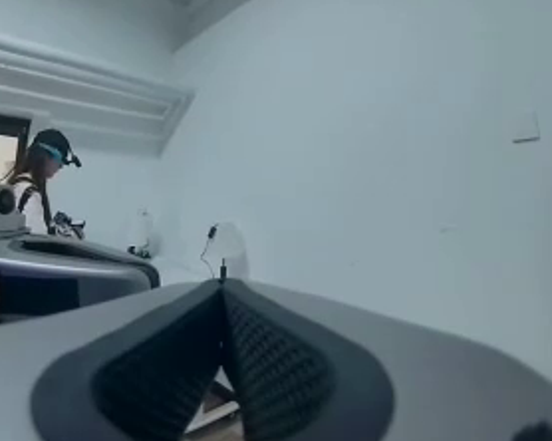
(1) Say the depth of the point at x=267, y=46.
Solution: Approx. 158.1 cm
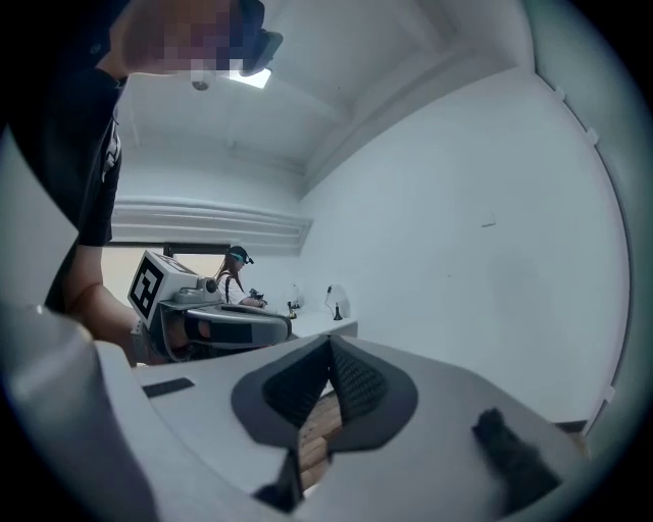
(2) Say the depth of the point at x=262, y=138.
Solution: Approx. 199.9 cm
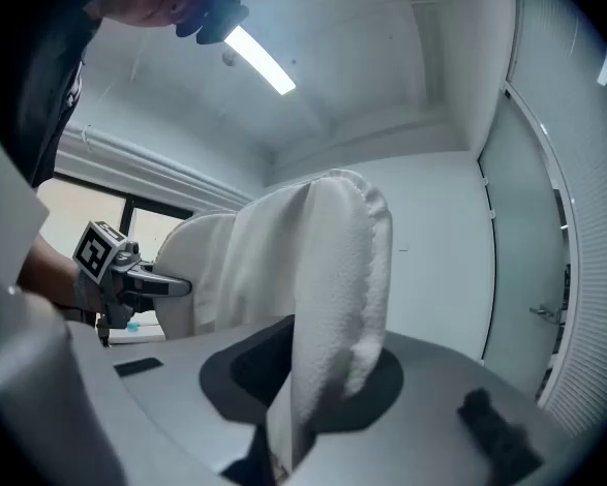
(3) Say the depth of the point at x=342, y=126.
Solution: Approx. 224.3 cm
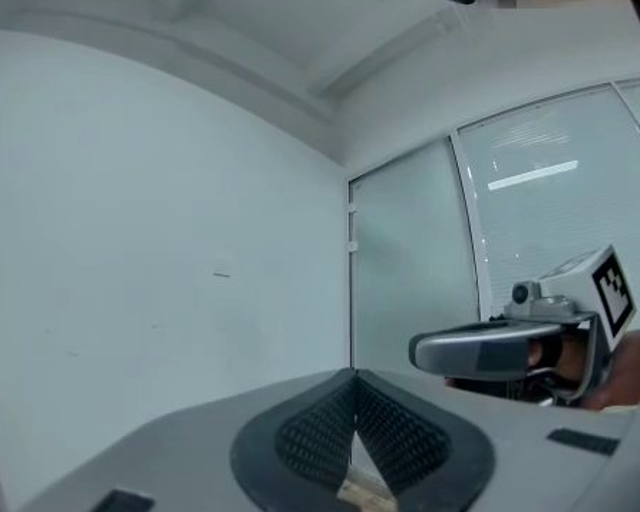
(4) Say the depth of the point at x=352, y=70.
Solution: Approx. 204.4 cm
